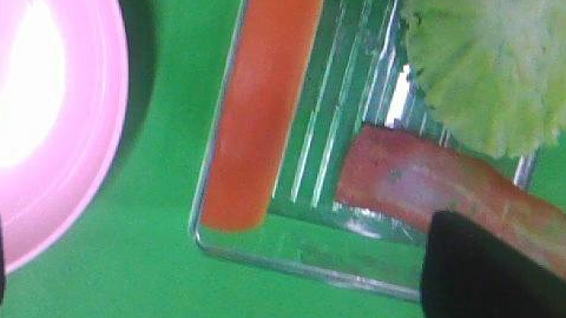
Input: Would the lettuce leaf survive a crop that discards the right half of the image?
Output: no
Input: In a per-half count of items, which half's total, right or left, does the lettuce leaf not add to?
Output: left
